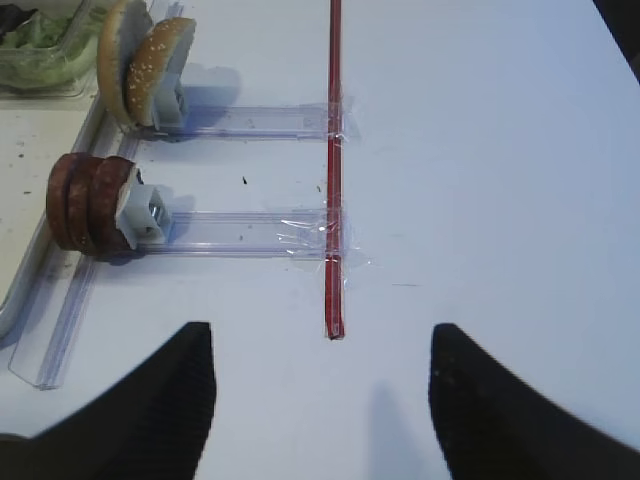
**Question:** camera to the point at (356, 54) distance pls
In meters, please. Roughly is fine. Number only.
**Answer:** 0.47

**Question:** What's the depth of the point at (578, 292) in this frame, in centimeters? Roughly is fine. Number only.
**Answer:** 32

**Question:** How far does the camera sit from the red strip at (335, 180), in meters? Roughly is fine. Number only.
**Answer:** 0.38

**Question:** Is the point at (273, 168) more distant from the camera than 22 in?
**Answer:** No

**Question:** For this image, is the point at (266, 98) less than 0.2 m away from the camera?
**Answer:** No

